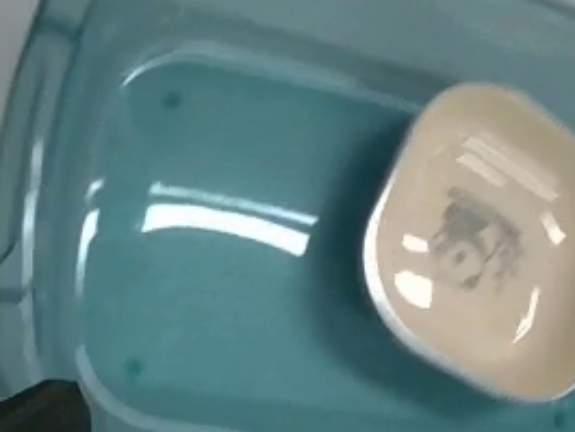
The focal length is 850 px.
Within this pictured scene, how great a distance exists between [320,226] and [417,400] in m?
0.10

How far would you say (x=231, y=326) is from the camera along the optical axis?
0.40m

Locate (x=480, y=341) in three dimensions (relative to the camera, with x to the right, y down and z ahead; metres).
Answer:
(0.095, 0.062, 0.407)

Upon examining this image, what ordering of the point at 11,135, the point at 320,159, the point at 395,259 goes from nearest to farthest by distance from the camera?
the point at 11,135 < the point at 395,259 < the point at 320,159

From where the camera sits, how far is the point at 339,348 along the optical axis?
0.42 metres

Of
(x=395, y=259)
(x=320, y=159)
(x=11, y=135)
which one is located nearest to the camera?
(x=11, y=135)

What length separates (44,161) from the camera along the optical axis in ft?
1.02

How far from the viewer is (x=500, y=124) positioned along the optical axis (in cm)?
42.3

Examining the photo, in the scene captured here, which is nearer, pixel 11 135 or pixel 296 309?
pixel 11 135

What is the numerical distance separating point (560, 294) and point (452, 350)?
0.07 m

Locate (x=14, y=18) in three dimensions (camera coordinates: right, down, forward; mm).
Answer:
(-120, -86, 400)

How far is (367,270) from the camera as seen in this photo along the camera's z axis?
0.39m

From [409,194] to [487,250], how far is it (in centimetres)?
5.0

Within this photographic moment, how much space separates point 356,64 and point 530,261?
13.5cm

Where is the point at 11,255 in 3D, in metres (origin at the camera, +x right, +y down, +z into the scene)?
(-0.094, 0.014, 0.300)

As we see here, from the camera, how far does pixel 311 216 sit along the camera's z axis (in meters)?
0.43

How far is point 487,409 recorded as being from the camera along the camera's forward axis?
0.44 metres

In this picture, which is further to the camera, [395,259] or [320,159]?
[320,159]

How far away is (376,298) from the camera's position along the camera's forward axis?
38.4cm

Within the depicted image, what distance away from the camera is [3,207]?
0.31m

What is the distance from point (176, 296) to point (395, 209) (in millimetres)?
110

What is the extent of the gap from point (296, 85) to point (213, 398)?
16.2cm

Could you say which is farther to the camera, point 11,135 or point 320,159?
point 320,159
